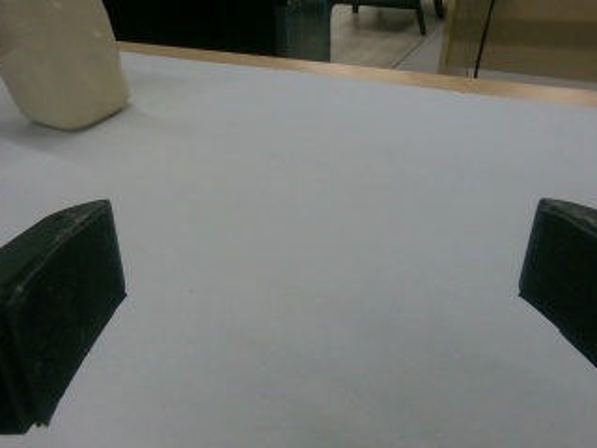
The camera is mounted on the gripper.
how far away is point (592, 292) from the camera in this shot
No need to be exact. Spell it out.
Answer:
seven centimetres
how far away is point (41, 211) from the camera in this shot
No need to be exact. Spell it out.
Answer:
twenty-six centimetres
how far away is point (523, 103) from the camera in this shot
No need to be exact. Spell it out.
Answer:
thirty-six centimetres
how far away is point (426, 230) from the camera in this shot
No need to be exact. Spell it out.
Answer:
twenty-three centimetres
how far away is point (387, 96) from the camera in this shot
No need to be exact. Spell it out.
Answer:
thirty-nine centimetres
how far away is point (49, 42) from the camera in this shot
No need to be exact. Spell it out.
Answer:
thirty-one centimetres
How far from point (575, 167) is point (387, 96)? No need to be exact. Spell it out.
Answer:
seventeen centimetres
